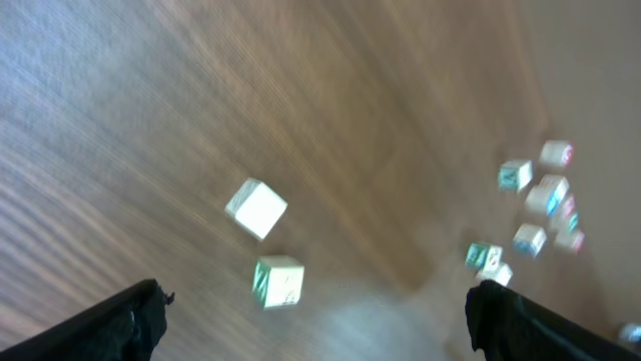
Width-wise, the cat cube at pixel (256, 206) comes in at 4 centimeters.
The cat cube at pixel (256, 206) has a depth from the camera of 24 centimeters.
